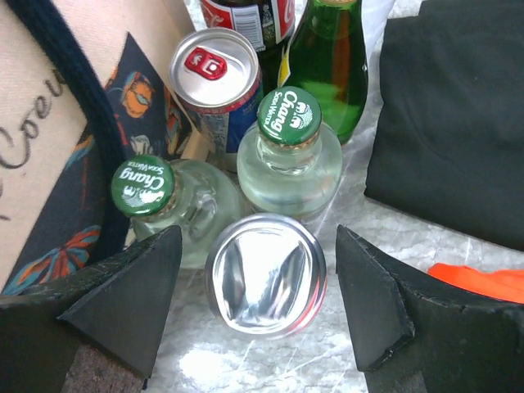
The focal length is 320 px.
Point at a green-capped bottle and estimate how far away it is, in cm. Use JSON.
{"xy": [290, 151], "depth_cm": 14.2}
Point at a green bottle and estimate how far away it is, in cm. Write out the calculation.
Pixel: (324, 63)
Opposite edges: (279, 72), (367, 72)
Span in pixels = 367 - 279 = 88 px
Actual span ≈ 5.4 cm
Depth = focal length · actual span / span in pixels = 320 · 5.4 / 88 = 19.6 cm
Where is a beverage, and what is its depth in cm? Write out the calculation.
Pixel: (215, 70)
Opposite edges: (188, 116), (260, 75)
Span in pixels = √((260 - 188)² + (116 - 75)²) = 83 px
Actual span ≈ 5.0 cm
Depth = focal length · actual span / span in pixels = 320 · 5.0 / 83 = 19.3 cm
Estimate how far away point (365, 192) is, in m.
0.280
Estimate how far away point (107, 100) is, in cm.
13.9
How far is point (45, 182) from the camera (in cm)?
13.7
